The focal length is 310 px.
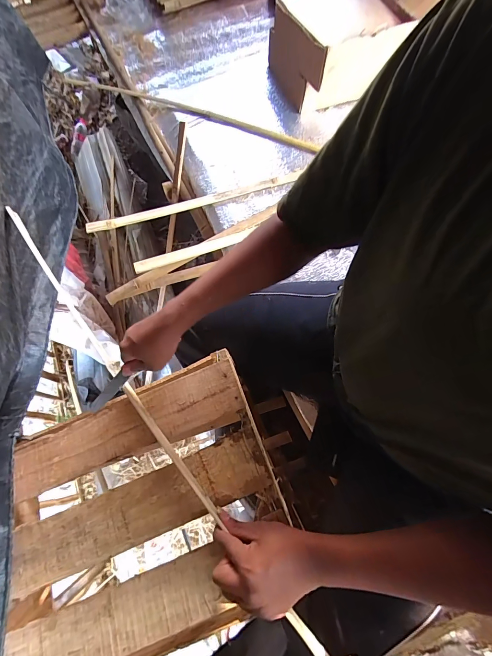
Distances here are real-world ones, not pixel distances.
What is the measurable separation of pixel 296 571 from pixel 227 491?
0.133 metres

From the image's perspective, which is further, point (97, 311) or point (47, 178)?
point (97, 311)

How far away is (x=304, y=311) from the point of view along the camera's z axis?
57.9cm

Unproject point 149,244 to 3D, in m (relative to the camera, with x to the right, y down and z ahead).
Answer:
(-0.433, -0.377, 1.387)

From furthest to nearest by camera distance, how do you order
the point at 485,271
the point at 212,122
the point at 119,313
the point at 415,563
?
the point at 119,313 > the point at 212,122 > the point at 415,563 > the point at 485,271

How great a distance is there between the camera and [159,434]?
0.485 meters

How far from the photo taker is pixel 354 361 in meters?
0.406

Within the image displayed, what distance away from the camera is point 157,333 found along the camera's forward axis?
0.436m

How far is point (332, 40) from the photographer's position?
2.808ft

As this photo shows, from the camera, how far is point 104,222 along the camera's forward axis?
0.789 metres

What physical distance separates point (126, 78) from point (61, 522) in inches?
50.91

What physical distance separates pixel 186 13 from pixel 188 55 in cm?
21.0

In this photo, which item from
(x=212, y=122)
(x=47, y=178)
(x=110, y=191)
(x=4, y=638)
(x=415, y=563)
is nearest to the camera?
(x=415, y=563)

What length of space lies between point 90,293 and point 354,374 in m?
0.944

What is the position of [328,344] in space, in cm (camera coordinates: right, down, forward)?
(14.9, 2.9, 55.9)

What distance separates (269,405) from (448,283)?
657mm

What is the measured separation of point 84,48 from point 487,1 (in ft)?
8.383

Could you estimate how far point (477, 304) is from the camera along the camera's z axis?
0.208 metres

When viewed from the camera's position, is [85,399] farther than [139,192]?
No

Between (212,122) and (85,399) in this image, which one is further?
(85,399)

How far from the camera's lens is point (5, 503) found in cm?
46.7

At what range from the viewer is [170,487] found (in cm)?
46.9

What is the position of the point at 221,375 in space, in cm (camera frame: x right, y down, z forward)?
(-4.0, 7.8, 51.1)
